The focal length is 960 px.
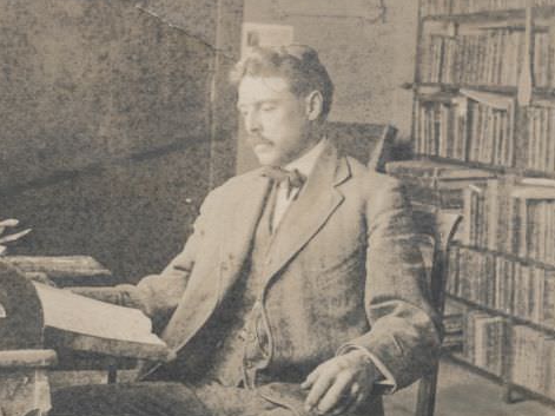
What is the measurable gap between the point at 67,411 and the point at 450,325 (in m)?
2.23

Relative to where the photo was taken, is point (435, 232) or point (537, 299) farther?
point (537, 299)

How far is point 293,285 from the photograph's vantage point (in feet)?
5.64

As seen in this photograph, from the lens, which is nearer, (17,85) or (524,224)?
(17,85)

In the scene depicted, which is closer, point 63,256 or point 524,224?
point 63,256

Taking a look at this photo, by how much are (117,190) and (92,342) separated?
477mm

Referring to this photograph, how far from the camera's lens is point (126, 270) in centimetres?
182

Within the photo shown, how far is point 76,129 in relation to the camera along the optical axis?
69.9 inches

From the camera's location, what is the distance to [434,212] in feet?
6.52

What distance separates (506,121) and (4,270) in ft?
7.69

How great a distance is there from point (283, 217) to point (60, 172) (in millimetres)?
422

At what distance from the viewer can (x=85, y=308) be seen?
1556 mm

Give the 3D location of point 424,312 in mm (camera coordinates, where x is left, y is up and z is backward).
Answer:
(-261, -186, -1701)

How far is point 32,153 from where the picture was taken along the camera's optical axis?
5.76 ft

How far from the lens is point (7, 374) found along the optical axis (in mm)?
1308

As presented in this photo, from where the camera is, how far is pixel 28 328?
52.2 inches

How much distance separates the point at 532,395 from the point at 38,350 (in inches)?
93.9

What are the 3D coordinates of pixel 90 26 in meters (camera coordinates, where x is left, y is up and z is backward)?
(0.34, 0.33, -1.74)

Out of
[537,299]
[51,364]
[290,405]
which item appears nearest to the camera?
[51,364]

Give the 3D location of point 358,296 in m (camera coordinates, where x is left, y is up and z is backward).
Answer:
(-0.15, -0.16, -1.72)

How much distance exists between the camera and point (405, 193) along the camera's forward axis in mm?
1765

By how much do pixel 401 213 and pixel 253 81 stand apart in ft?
1.18

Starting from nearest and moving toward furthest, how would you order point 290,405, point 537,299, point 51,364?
1. point 51,364
2. point 290,405
3. point 537,299
